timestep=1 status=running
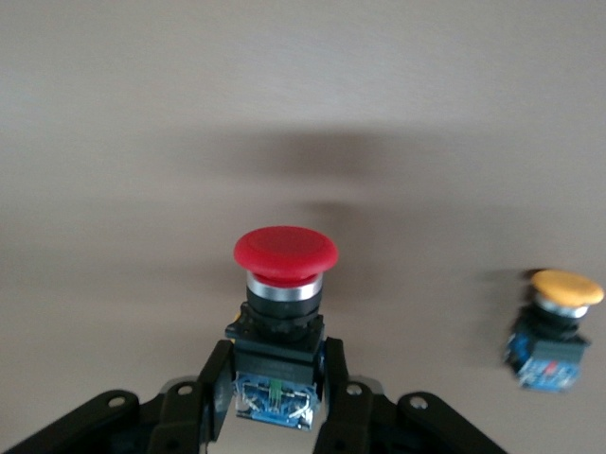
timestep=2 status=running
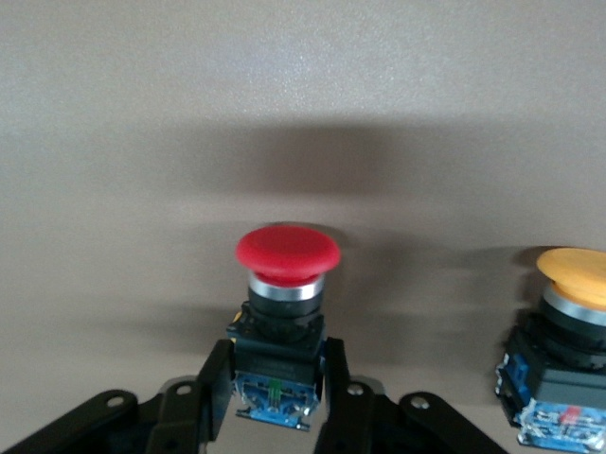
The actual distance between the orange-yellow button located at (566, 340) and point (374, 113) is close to 5 inches.
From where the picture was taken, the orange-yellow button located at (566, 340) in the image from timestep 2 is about 6 inches away.
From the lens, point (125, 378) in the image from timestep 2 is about 8 inches away.
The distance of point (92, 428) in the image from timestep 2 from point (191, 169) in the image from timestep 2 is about 4 inches.
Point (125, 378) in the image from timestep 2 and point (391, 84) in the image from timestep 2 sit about 8 inches from each other.
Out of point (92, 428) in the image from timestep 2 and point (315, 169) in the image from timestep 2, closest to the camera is point (92, 428) in the image from timestep 2.
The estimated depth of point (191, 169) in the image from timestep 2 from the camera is 6 inches.
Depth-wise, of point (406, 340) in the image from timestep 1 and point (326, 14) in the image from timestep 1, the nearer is point (326, 14) in the image from timestep 1.
